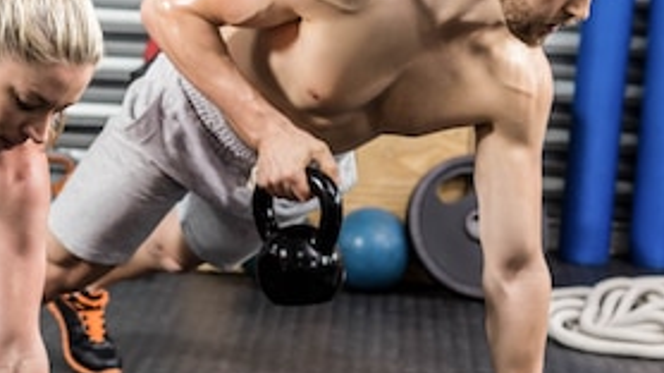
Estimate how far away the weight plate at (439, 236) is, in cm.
464.5
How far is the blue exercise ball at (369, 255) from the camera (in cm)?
458.6
